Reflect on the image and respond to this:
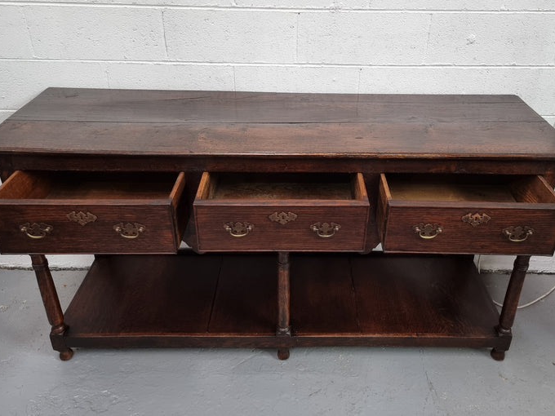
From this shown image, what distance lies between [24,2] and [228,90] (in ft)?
2.37

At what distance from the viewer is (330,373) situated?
1.56 meters

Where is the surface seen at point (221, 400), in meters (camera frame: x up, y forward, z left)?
(-0.60, 1.48, 0.17)

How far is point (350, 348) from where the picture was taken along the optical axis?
165 cm

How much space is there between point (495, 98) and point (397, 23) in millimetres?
445

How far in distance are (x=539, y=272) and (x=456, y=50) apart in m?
1.06

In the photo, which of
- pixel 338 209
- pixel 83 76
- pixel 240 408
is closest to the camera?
pixel 338 209

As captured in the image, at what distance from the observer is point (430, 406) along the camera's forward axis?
145 centimetres

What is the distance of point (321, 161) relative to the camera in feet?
4.28

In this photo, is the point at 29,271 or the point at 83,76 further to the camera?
the point at 29,271

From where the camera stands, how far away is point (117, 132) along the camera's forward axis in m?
1.39

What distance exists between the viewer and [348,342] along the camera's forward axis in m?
1.57

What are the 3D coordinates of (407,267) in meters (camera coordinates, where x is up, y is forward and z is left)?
(-0.24, 1.89, -0.53)

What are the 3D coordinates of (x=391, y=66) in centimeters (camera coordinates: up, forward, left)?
(51, 168, -41)

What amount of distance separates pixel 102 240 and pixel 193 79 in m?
0.72

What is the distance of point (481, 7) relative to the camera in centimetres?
158

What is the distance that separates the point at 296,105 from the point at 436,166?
21.2 inches

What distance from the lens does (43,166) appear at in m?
1.33

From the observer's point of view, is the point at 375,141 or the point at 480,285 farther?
the point at 480,285

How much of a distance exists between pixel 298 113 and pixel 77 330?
1035 mm

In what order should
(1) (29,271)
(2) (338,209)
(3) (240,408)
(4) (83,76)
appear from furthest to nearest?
1. (1) (29,271)
2. (4) (83,76)
3. (3) (240,408)
4. (2) (338,209)

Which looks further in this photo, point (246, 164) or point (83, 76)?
point (83, 76)

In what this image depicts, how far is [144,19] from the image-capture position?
1.62m
